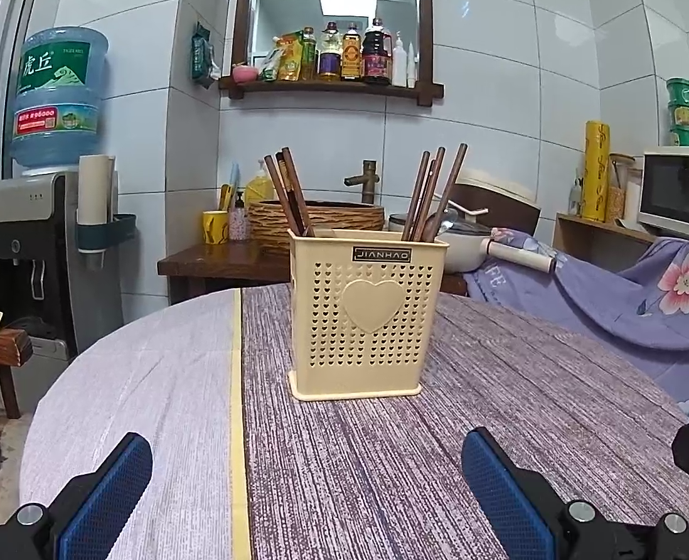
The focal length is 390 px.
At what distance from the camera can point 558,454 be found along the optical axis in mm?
278

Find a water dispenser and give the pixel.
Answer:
(56,100)

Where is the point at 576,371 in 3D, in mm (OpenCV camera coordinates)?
(320, 114, 445)

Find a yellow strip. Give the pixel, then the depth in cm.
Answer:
[241, 465], 25.2 cm

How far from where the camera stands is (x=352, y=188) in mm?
1317

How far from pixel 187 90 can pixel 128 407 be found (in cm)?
100.9

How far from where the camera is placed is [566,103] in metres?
1.204

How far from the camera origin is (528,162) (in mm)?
1274

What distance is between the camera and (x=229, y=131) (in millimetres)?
1278

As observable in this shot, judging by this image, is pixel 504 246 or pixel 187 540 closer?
pixel 187 540

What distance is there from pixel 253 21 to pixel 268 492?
1.496 metres

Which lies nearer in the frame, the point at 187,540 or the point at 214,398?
the point at 187,540

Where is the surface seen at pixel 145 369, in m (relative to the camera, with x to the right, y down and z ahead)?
(-0.218, 0.095, 0.373)

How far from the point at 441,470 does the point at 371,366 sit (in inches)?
4.91

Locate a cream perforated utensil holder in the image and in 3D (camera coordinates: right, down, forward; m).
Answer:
(368, 316), at (0.021, 0.032, 0.341)

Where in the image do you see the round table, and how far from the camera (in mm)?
[157, 403], 316 mm

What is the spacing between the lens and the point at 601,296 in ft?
2.560

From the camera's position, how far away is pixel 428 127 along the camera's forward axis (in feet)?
4.144

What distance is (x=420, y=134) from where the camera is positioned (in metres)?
1.269

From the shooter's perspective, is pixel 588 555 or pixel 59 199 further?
pixel 59 199

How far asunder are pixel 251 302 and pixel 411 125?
96.3cm
